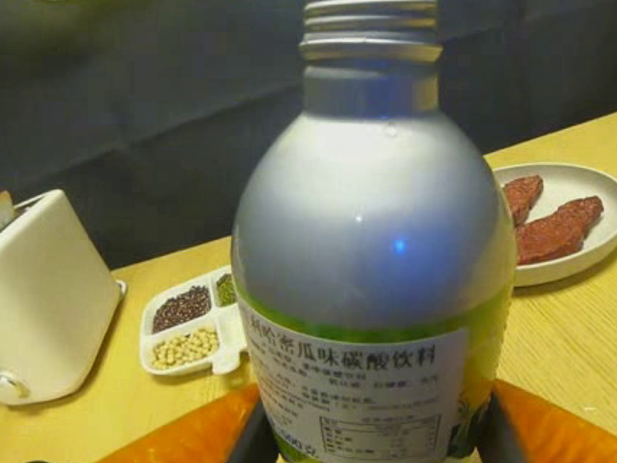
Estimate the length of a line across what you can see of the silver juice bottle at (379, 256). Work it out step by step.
True size ≈ 5.6 cm
Edges: (233, 232), (512, 279)
Size in pixels = √((512 - 233)² + (279 - 232)²) = 283 px
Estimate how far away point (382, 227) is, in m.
0.080
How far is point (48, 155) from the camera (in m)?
0.558
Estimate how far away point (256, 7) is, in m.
0.600
